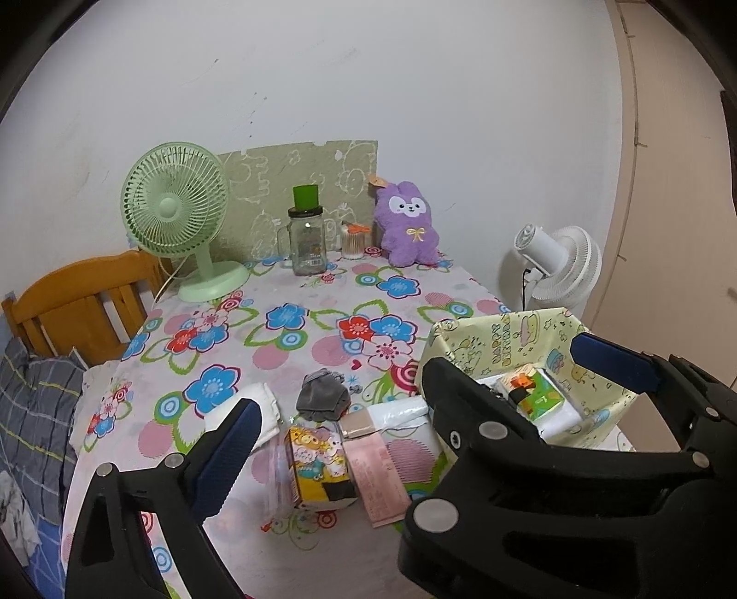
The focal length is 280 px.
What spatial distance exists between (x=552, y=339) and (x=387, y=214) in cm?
44.8

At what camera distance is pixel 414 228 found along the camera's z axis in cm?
60.3

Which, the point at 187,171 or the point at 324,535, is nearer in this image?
the point at 324,535

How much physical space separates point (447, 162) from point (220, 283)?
636 millimetres

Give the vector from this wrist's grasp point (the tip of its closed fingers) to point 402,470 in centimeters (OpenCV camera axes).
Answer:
(3.0, 10.7, 11.3)

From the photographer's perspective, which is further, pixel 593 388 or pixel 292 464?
pixel 593 388

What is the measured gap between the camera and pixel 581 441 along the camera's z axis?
172 millimetres

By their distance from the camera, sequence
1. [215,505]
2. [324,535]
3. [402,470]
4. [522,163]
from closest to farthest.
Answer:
1. [215,505]
2. [324,535]
3. [402,470]
4. [522,163]

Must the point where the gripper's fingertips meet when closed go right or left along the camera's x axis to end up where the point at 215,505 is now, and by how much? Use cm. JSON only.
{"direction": "left", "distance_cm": 5.2}

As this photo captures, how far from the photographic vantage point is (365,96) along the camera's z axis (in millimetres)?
514

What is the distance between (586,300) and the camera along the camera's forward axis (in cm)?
106.9

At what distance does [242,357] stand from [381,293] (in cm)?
27.2

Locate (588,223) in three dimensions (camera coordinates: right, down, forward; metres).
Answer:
(0.903, -0.410, 0.873)

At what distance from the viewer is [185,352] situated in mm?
377

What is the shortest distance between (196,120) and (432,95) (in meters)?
0.579

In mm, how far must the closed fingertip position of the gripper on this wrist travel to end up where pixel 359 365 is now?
237

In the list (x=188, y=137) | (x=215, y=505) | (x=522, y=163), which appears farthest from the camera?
(x=522, y=163)

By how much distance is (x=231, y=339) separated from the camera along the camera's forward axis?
16.06 inches

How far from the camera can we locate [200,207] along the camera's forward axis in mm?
385

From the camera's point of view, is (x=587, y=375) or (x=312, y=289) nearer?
(x=587, y=375)

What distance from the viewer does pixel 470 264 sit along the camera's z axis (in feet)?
2.797

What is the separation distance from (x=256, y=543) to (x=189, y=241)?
469 mm

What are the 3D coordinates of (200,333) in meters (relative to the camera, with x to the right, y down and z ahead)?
(-0.288, 0.020, 0.416)

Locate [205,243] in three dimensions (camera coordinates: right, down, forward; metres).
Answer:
(-0.309, -0.145, 0.447)

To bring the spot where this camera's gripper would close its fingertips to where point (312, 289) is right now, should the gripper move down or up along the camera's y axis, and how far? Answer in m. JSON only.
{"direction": "up", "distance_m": 0.098}

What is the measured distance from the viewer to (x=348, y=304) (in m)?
0.491

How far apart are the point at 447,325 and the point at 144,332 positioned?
52.7 cm
